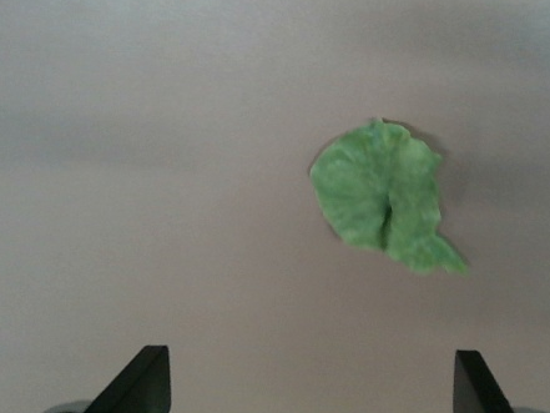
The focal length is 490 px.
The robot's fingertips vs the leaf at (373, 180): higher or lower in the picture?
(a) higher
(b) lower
(b) lower
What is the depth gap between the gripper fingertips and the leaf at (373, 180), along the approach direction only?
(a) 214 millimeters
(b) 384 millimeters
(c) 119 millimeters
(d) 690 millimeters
(a) 214 millimeters
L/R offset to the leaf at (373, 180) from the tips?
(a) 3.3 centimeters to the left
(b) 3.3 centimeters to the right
(b) 3.3 centimeters to the right
